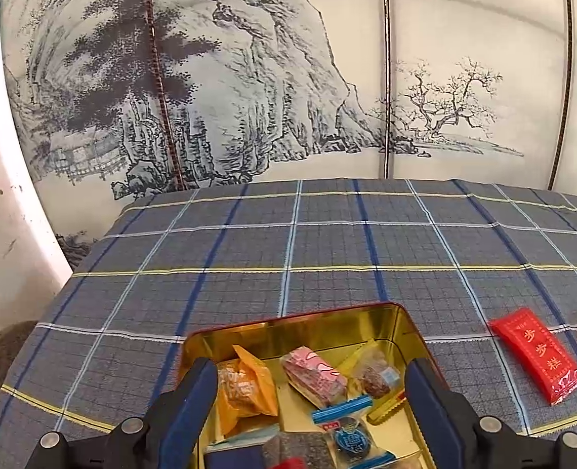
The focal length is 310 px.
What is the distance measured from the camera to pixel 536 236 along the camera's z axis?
0.386 m

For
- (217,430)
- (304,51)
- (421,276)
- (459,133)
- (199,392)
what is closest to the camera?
(199,392)

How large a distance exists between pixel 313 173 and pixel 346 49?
302mm

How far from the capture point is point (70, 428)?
0.193m

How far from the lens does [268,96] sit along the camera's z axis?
24.96 inches

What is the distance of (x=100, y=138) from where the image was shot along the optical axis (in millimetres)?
653

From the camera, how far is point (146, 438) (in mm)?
62

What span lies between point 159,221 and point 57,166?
0.473m

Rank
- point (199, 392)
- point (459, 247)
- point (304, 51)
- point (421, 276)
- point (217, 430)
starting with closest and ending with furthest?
point (199, 392) < point (217, 430) < point (421, 276) < point (459, 247) < point (304, 51)

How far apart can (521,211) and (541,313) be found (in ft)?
0.926

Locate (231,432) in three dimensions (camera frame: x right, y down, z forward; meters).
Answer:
(-0.045, 0.141, 0.191)

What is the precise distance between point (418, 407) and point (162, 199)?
623mm

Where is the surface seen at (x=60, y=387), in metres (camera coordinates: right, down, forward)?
(-0.245, 0.146, 0.233)

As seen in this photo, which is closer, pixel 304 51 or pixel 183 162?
pixel 304 51

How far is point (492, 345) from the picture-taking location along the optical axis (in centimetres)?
23.5

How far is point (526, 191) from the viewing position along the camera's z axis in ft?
1.760

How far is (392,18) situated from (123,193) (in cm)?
76.3

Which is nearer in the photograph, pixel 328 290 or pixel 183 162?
pixel 328 290

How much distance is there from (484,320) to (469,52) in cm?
61.5

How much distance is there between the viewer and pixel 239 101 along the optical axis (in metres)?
0.637

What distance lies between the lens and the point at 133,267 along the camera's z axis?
40.9 cm

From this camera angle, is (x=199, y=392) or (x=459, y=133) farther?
(x=459, y=133)

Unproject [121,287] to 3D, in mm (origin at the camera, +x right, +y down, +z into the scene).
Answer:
(-224, 63, 369)
